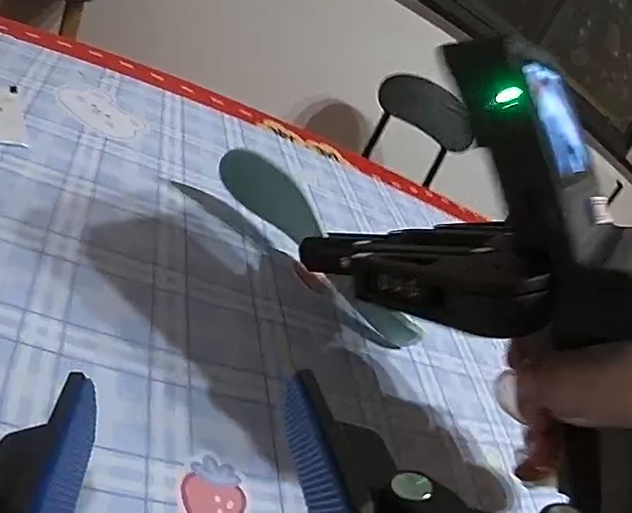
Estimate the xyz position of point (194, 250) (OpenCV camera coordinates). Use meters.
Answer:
(-0.061, -0.003, 0.264)

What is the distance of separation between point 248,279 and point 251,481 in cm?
11.5

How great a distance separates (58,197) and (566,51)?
1.67m

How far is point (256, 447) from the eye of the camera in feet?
0.63

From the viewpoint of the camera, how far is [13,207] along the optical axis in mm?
211

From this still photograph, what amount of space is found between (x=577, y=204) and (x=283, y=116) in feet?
3.76

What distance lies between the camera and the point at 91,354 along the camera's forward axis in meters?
0.18

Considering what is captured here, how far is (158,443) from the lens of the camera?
169mm

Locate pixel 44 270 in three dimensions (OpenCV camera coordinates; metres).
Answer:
(-0.108, 0.006, 0.196)

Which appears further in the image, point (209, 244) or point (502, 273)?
point (209, 244)

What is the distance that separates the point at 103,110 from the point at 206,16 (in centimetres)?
85.0

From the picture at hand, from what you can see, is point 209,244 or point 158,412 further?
point 209,244

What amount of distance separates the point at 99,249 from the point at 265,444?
11.2 cm

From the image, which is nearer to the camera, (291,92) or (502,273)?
(502,273)

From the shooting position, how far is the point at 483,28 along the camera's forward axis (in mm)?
1309

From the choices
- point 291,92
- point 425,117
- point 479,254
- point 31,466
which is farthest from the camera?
point 291,92

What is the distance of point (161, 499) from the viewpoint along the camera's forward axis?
0.504ft

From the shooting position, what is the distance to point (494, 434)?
29.2 centimetres

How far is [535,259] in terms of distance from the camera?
17.8 centimetres

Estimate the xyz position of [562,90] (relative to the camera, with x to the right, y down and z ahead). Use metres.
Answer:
(0.107, -0.067, 0.202)

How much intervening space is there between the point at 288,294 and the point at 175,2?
3.161 ft

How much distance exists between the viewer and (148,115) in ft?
1.16

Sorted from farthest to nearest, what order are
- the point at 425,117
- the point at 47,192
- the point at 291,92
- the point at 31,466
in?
the point at 291,92, the point at 425,117, the point at 47,192, the point at 31,466
